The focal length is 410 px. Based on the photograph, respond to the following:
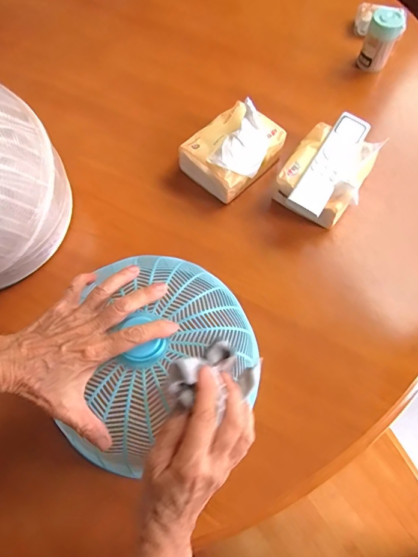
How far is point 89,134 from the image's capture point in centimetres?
64.3

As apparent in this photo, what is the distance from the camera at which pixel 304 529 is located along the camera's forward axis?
669mm

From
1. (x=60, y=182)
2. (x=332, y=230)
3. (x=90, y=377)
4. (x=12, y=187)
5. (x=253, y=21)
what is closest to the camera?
(x=90, y=377)

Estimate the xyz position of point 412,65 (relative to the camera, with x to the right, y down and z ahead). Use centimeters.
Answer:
(34.6, -36.2, 69.9)

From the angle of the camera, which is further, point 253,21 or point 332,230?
point 253,21

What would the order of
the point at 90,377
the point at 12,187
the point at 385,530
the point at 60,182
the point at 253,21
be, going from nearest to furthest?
the point at 90,377 < the point at 12,187 < the point at 60,182 < the point at 385,530 < the point at 253,21

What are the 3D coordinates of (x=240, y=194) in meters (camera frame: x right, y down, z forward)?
(0.045, -0.120, 0.586)

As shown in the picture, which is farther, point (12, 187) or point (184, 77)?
point (184, 77)

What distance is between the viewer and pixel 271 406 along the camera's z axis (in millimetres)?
466

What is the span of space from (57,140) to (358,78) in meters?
0.503

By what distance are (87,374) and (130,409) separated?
49mm

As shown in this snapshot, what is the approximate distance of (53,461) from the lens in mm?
449

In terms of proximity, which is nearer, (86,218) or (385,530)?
(86,218)

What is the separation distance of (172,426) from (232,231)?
0.294m

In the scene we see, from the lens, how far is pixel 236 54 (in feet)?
2.386

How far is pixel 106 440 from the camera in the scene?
0.356 metres

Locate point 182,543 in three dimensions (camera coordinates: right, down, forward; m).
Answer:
(-0.022, 0.217, 0.337)

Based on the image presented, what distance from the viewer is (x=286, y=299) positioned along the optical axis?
1.718 feet

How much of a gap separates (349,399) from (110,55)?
0.696 m

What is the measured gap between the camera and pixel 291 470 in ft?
1.424

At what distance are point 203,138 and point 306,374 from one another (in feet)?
1.122

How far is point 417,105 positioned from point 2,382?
2.333 ft

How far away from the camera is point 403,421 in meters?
1.213
